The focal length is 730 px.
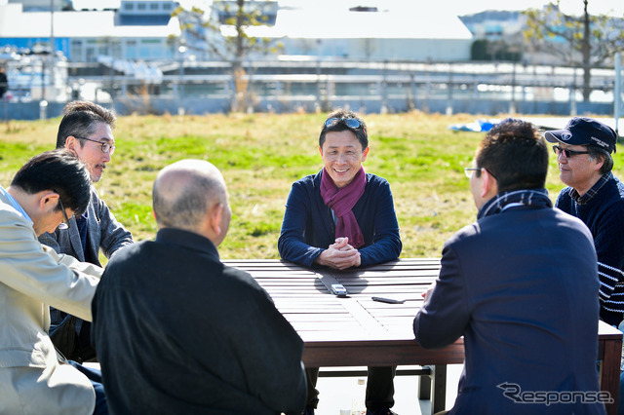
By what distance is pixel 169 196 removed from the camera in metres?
2.15

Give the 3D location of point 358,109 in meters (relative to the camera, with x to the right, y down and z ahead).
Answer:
(1.25, -2.65, 19.77)

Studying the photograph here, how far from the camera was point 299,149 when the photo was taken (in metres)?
12.4

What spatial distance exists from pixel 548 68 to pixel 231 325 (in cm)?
4060

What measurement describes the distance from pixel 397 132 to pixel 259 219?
648 centimetres

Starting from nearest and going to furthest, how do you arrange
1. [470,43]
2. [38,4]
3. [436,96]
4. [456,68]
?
[436,96] < [456,68] < [470,43] < [38,4]

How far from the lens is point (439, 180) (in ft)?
33.7

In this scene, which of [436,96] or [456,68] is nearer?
[436,96]

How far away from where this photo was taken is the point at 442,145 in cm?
1290

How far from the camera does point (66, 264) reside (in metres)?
2.85

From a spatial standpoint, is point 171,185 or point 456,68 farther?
point 456,68

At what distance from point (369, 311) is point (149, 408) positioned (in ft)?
3.92

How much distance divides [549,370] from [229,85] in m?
19.2

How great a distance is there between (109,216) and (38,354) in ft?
4.93

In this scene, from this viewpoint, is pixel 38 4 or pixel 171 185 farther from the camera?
pixel 38 4

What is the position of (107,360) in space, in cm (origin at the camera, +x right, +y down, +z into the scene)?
(-61, 46, 217)

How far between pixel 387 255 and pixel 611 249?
114 cm

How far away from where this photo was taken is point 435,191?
966 centimetres

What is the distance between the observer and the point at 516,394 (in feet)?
7.41

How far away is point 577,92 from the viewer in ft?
85.5

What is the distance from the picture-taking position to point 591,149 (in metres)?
3.66

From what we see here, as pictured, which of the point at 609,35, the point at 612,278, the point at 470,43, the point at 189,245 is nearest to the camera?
the point at 189,245

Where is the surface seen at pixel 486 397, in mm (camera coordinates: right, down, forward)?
(546, 599, 2293)
